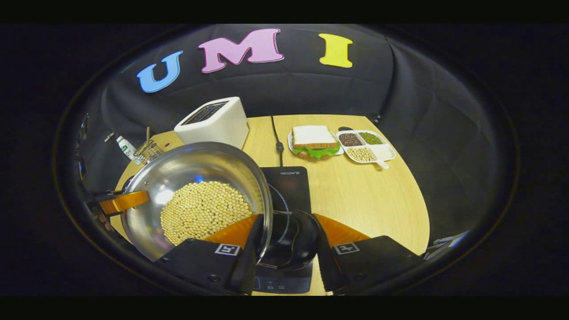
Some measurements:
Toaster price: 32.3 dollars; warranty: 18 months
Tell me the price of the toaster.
The toaster's price is 32.3 dollars.

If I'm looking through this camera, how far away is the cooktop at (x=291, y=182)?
Estimated at 0.227 metres.

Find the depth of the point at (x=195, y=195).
Its depth is about 0.187 metres.

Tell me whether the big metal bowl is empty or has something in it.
It has something in it.

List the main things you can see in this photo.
I can see a metal bowl of round beige pieces, a white toaster, a sandwich on a plate, a divided white dish, a black cooktop and colourful letters on the wall.

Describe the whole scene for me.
A light wooden table stands in front of a dark backdrop with the letters U, M and I in blue, pink and yellow. On the table are a white toaster, a sandwich on a plate, a divided dish of small foods and a black cooktop. A large metal bowl filled with round beige pieces is in the foreground, next to the gripper's fingers.

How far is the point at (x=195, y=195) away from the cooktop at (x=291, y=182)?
Roughly 0.171 metres in a straight line.

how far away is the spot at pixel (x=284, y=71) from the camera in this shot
The camera is 0.395 metres from the spot at pixel (x=284, y=71).

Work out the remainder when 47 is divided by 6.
5

